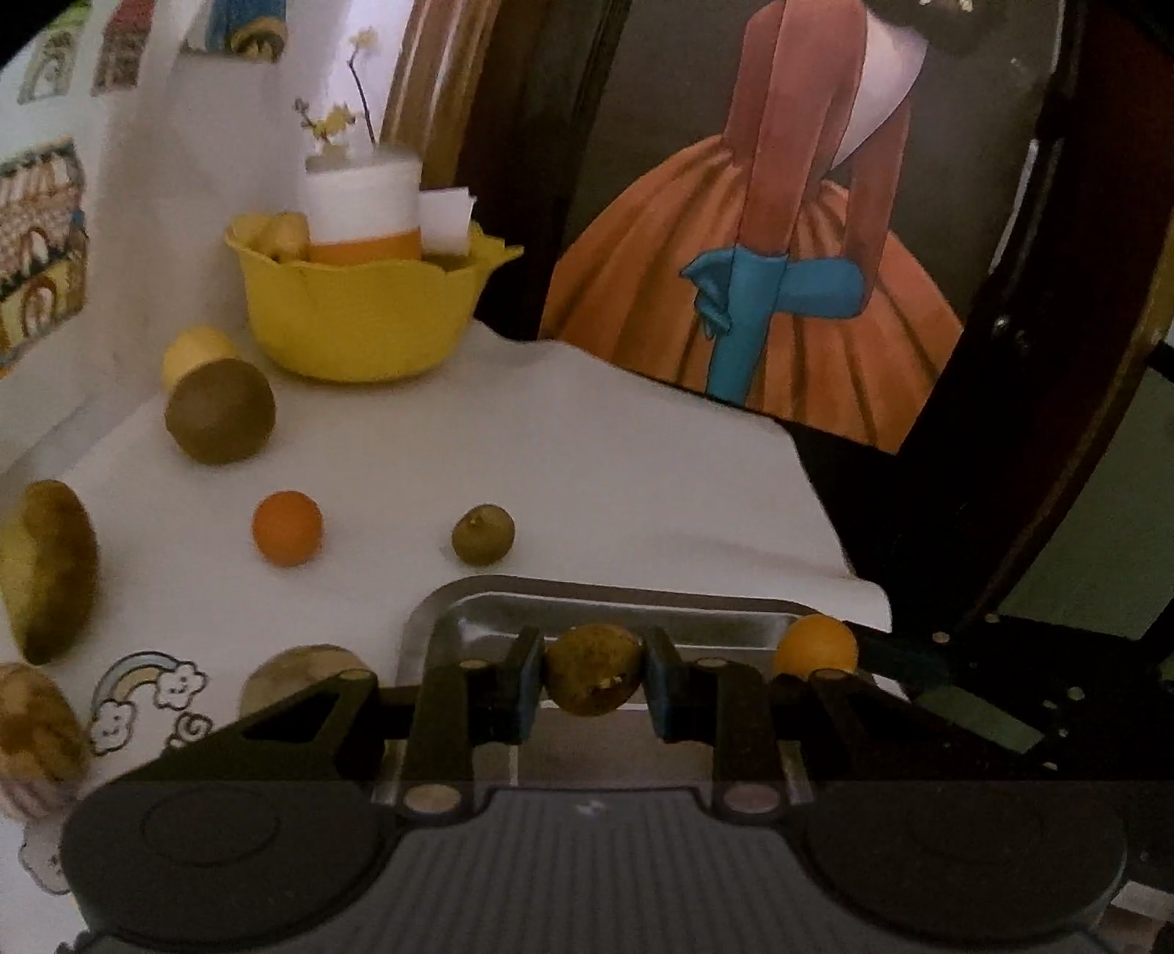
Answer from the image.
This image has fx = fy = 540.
**Is the small brown-green fruit at pixel (593,676) nearer to the camera than the small green-brown fruit at pixel (483,536), or the other way round?
a) the small green-brown fruit
b) the small brown-green fruit**
b)

**From this photo, how wide is the small green-brown fruit at pixel (483,536)?
a) 8 mm
b) 16 mm
c) 60 mm
d) 31 mm**
d)

**I'm trying to tell which is farther from the camera, the metal tray at pixel (610,599) or the painting at pixel (771,279).
a) the painting
b) the metal tray**
a)

**Which is closer to the camera if you compare the large brown fruit at pixel (221,412) and the yellow bowl at pixel (360,323)?
a) the yellow bowl
b) the large brown fruit**
b)

**How far from the yellow bowl at pixel (360,323) is the large brown fruit at pixel (221,412)?
a) 46 mm
b) 101 mm**
b)

